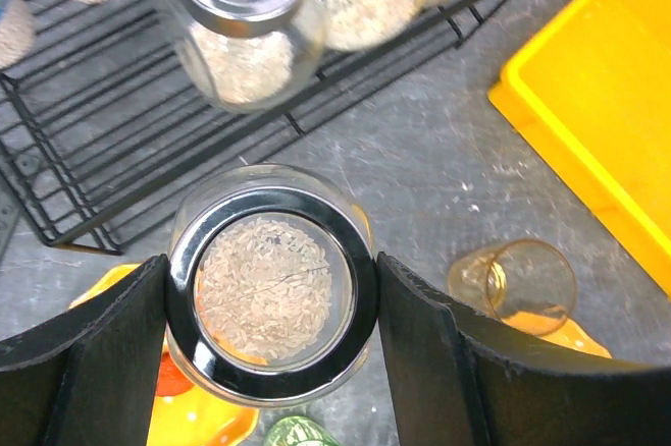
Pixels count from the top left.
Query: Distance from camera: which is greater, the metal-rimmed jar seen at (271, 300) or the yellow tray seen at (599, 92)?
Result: the yellow tray
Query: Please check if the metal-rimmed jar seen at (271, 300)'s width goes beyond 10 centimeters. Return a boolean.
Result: false
